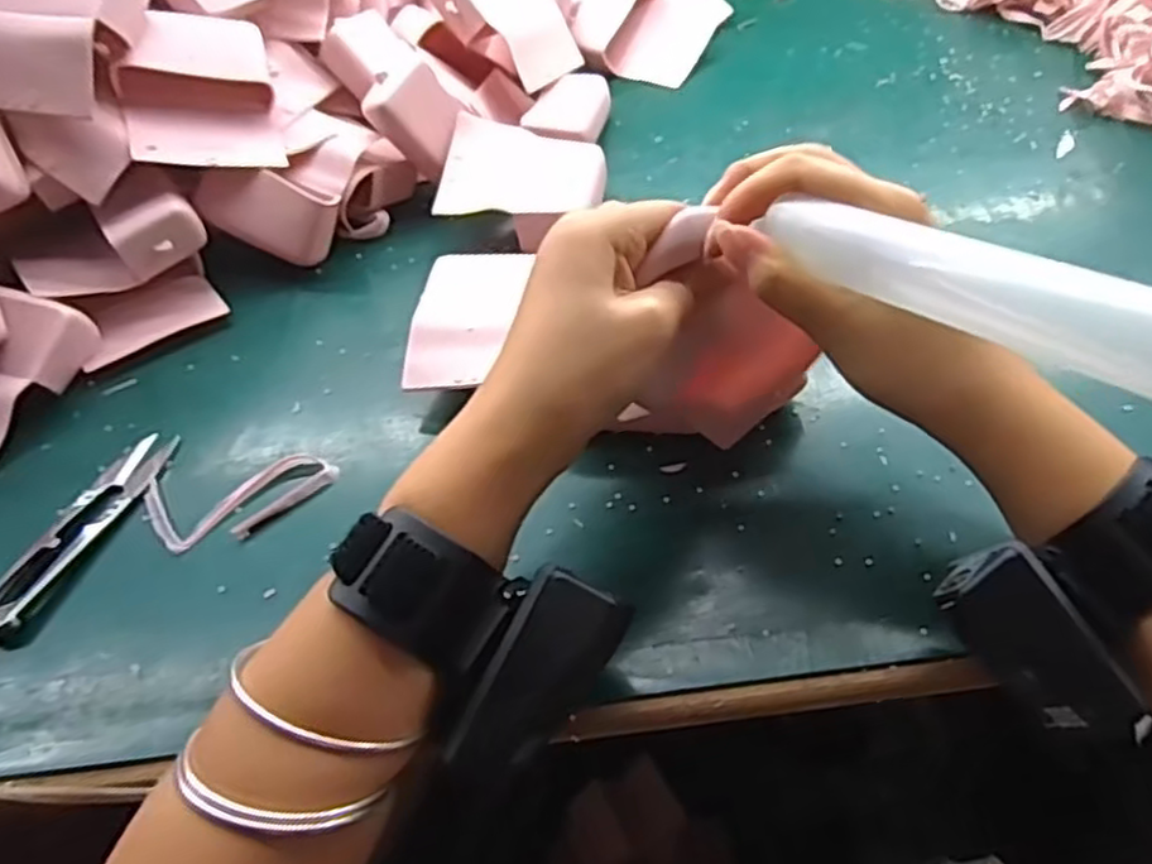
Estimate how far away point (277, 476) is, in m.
0.37
